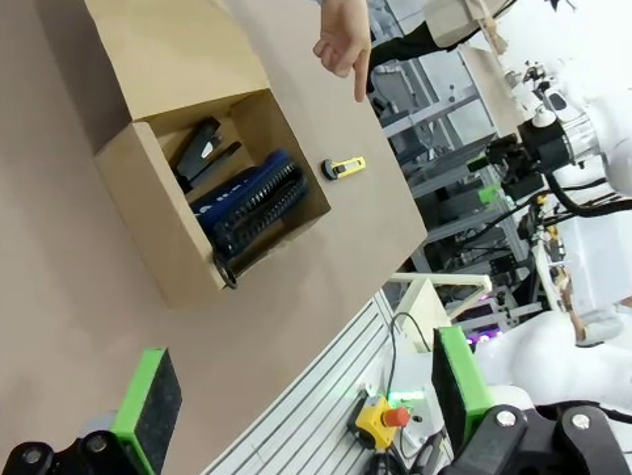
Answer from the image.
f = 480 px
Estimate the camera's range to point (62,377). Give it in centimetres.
37.1

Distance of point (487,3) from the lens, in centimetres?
225.4

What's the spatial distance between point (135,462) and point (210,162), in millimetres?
494

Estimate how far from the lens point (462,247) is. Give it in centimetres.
265.6

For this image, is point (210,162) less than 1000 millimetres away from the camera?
yes

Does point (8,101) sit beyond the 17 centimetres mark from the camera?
yes

